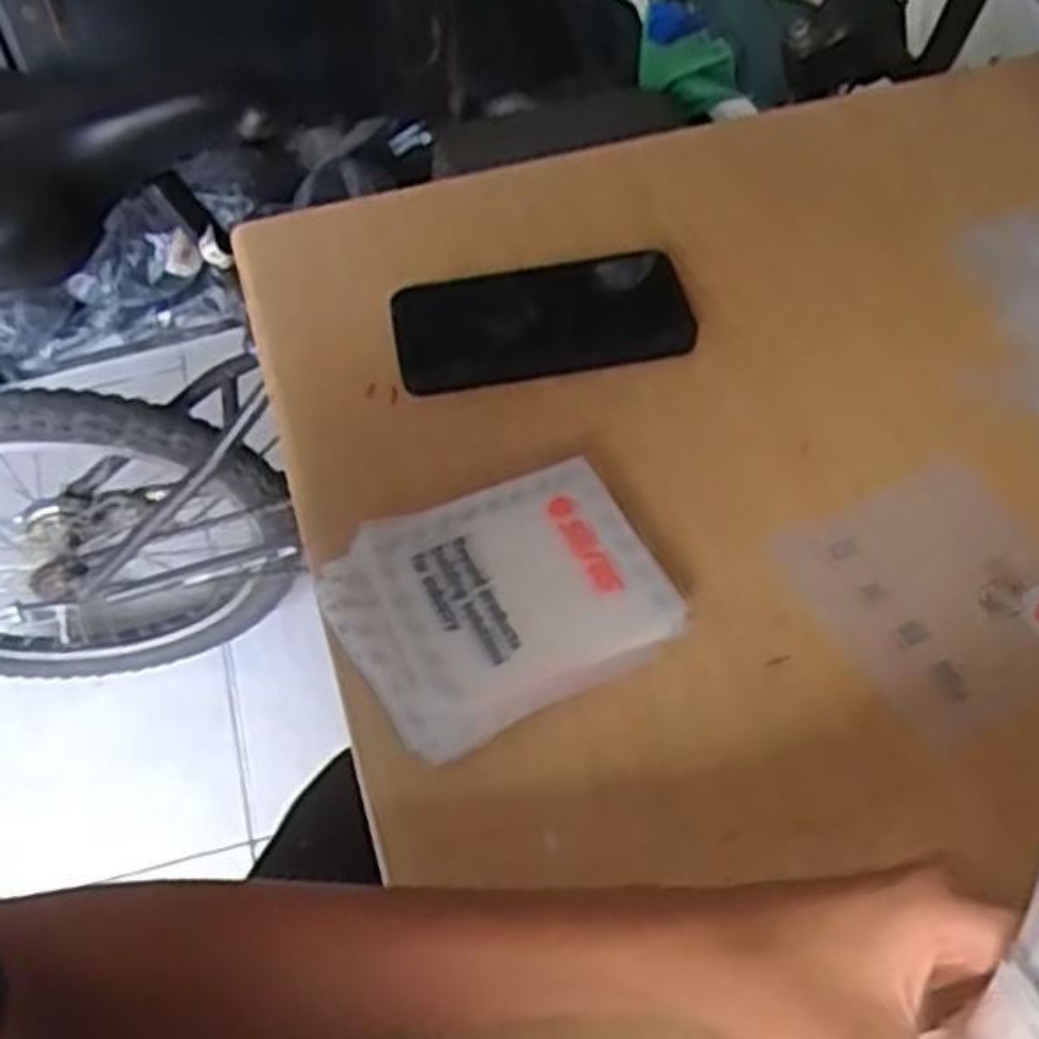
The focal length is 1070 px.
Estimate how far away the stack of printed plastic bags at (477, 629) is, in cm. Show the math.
Edges: (358, 673), (632, 525)
True size parallel to the image plane ≈ 13.4 cm
Apparent size = √((632 - 358)² + (673 - 525)²) = 311 px
Depth = focal length × true size / apparent size = 1070 × 13.4 / 311 = 46.1 cm
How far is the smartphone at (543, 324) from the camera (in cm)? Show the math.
Edges: (395, 346), (688, 298)
True size parallel to the image plane ≈ 15.8 cm
Apparent size = √((688 - 395)² + (346 - 298)²) = 297 px
Depth = focal length × true size / apparent size = 1070 × 15.8 / 297 = 56.9 cm
